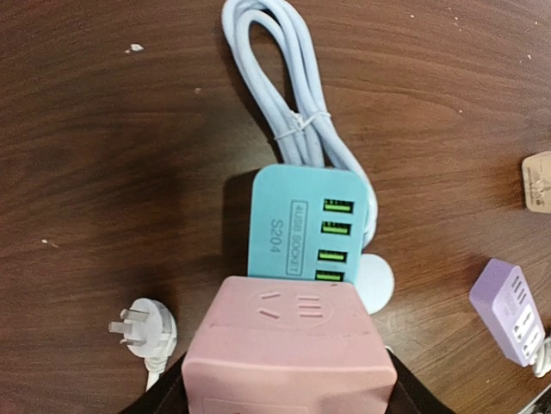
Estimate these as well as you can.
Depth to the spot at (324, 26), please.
About 0.176 m.
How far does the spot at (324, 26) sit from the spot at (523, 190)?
About 0.257 m apart.
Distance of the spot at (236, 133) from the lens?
It's about 0.172 m away.
